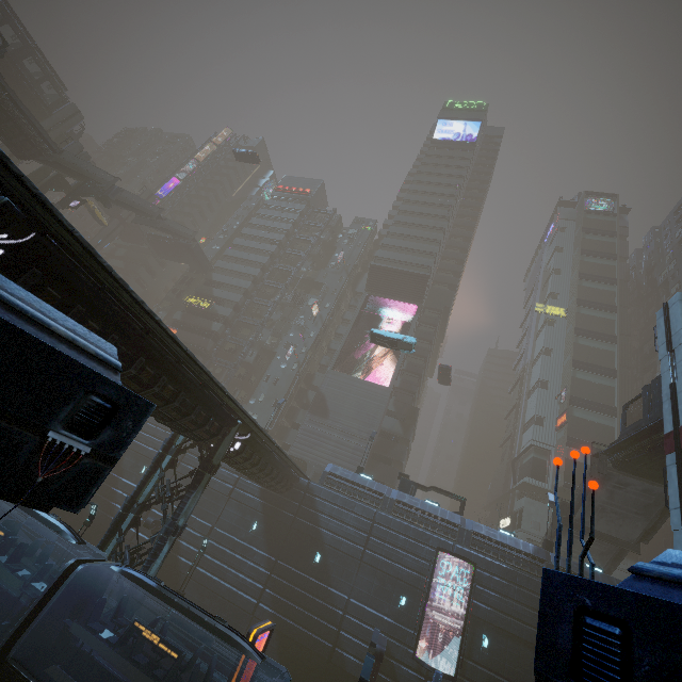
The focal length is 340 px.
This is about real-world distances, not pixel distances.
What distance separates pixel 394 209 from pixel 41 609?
72.9 meters

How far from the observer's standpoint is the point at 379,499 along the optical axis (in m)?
28.0

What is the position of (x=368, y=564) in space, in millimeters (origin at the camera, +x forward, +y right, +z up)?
(25078, 1998, -16418)

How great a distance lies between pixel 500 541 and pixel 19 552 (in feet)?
91.0

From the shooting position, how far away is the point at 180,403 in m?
13.6

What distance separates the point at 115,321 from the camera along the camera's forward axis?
9.93m

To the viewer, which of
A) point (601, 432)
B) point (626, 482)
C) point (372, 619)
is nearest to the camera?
point (372, 619)

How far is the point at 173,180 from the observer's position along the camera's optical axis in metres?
77.2

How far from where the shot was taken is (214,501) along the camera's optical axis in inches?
1144

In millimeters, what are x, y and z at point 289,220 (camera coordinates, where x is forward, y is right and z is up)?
(65062, -9861, 23077)

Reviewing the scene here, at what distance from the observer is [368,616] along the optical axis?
23406mm

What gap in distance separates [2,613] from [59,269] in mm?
13851

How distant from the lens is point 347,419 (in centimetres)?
4300

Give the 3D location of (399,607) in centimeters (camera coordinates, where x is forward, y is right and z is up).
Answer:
(2361, 402, -1848)

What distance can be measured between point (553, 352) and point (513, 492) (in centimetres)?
2236

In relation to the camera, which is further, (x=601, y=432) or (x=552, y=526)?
(x=601, y=432)

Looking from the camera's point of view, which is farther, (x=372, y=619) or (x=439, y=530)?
(x=439, y=530)

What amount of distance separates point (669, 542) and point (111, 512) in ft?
221

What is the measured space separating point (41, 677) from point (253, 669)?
24.4ft

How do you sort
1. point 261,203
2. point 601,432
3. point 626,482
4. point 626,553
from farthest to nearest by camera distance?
point 261,203 > point 601,432 > point 626,553 > point 626,482

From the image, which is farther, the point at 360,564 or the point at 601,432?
the point at 601,432

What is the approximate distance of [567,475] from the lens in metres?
41.7

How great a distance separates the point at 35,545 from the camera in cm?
1384
